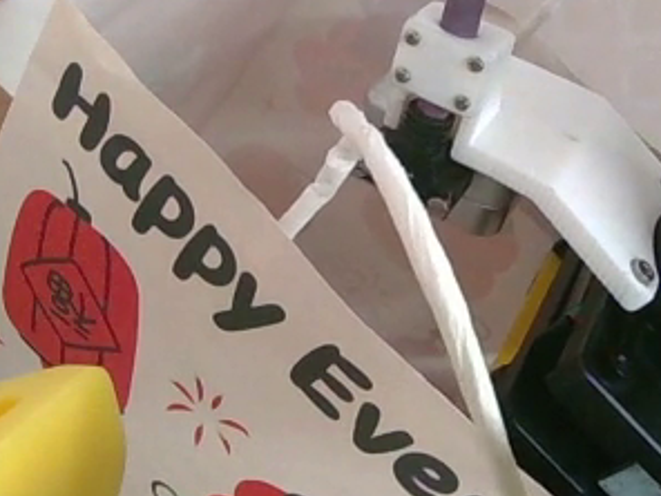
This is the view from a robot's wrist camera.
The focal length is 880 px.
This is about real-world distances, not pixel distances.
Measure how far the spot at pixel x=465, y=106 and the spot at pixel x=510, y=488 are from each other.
7.5 cm
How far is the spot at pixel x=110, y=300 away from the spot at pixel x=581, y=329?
10.7 cm
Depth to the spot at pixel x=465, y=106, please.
17.9 cm
